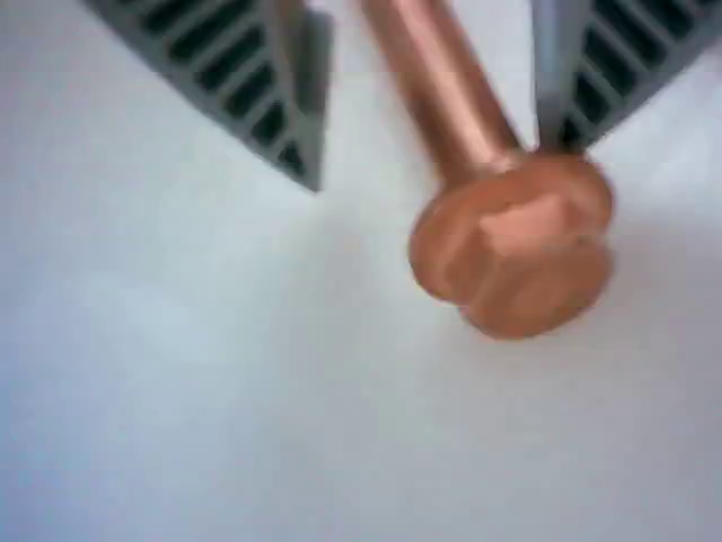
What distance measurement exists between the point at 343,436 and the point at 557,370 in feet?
0.228

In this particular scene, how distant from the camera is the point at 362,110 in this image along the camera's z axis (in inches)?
4.91

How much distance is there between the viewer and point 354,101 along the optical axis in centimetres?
12.4

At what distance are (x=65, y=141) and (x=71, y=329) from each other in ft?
0.170

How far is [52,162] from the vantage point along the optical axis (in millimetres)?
127

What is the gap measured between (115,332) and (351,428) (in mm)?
75

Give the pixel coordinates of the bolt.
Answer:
(489, 186)

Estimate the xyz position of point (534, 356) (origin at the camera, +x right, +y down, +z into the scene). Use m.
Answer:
(0.053, 0.027, 0.154)

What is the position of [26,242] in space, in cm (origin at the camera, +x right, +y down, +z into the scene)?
(-8.7, -0.7, 13.4)

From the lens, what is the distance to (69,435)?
155 mm

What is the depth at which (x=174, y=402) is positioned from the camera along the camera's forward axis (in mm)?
153

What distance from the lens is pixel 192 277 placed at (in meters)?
0.139

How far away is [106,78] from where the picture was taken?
12.0cm

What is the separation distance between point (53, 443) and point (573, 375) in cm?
16.0

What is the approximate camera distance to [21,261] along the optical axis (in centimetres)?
13.6
